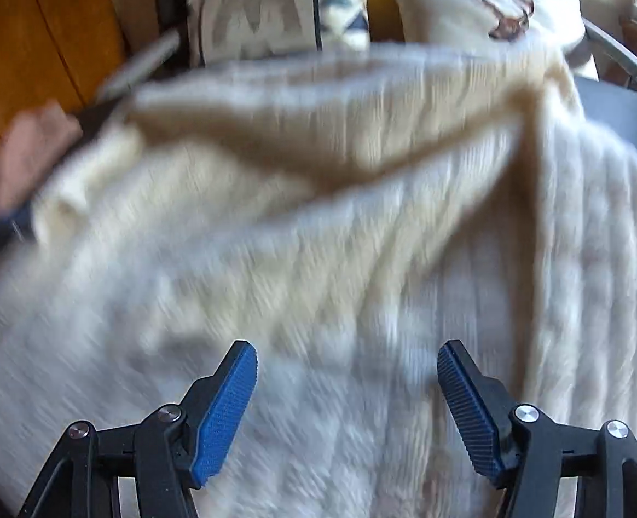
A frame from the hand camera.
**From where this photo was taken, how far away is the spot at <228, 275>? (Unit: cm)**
16.4

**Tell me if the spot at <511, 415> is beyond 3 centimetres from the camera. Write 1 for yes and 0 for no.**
1

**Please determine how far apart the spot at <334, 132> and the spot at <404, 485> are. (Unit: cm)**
17.2

